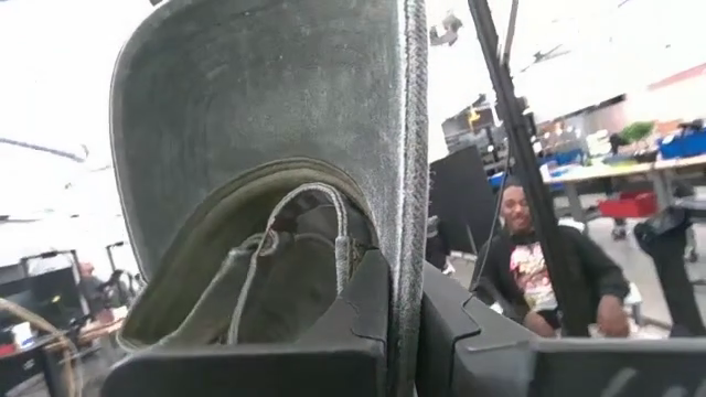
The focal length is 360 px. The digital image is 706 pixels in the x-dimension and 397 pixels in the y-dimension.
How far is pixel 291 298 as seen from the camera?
0.153 meters

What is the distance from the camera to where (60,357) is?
153.79 inches

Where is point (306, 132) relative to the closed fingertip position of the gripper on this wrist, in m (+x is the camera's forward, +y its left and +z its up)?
(0.059, 0.034, 0.052)

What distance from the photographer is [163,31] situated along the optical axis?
0.509 feet

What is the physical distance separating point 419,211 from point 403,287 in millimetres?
17

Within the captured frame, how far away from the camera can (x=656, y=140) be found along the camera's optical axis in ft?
10.963

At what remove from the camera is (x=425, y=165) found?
78 millimetres

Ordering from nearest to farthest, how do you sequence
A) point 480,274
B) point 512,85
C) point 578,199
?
point 512,85 < point 480,274 < point 578,199

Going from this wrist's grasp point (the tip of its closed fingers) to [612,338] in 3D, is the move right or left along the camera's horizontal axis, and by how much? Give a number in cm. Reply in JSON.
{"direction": "right", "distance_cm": 98.9}

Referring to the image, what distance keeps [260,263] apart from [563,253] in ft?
2.302

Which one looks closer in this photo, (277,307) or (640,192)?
(277,307)

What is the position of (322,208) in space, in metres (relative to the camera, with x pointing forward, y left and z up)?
(0.160, 0.015, -0.003)

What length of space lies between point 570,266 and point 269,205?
2.329 ft

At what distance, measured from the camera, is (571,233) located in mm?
1651

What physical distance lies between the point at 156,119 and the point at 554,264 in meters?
0.734

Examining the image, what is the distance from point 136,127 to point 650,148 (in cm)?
444.3

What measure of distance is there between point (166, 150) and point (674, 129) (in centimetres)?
435.9

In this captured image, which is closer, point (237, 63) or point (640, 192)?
point (237, 63)

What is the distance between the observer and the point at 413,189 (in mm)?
77

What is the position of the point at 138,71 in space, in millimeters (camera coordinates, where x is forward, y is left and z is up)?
(158, 97, 58)

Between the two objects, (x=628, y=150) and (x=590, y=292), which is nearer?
(x=590, y=292)

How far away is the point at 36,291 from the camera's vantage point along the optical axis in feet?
13.493

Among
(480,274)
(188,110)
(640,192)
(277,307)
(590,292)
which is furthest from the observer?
(640,192)

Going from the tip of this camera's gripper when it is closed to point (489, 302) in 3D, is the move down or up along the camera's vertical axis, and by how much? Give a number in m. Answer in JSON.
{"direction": "down", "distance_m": 0.451}

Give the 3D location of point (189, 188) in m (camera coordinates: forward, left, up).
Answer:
(0.175, 0.082, 0.007)

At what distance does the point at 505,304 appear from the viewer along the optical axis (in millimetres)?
1625

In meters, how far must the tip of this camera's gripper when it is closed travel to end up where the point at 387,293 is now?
0.032
